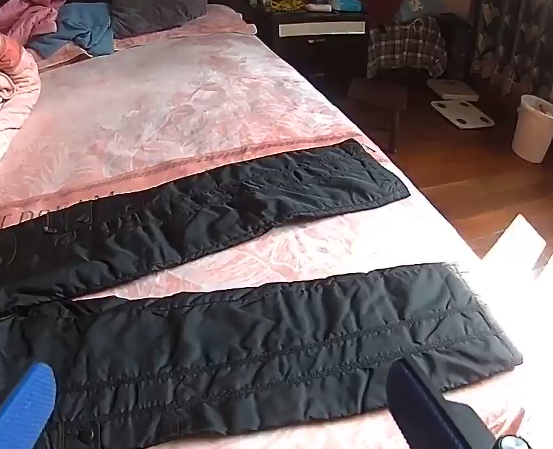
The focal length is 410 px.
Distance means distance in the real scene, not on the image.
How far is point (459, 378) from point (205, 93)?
924 mm

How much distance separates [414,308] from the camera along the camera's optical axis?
517 mm

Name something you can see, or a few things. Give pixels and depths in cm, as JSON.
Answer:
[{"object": "nightstand", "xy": [318, 23], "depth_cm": 177.1}, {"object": "white bin", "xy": [534, 128], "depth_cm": 163.6}]

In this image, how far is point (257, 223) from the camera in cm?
63.8

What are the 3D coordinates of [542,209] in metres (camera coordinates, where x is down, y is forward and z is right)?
(-0.084, 1.489, 1.172)

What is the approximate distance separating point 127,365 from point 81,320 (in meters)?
0.105

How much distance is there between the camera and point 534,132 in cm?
164.9

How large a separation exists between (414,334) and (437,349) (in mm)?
37

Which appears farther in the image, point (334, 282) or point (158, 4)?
point (158, 4)

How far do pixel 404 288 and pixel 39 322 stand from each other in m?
0.519

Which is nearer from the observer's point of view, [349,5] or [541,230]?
[541,230]

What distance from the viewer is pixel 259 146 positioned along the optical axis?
0.846 metres

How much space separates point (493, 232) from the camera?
4.494ft

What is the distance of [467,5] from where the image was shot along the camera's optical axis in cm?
225.8

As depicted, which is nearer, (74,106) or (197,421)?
(197,421)

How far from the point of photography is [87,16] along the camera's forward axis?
4.738ft

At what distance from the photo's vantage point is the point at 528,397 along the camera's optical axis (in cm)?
46.7

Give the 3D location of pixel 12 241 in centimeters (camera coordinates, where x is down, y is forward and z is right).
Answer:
(2.5, 60.4, -46.2)
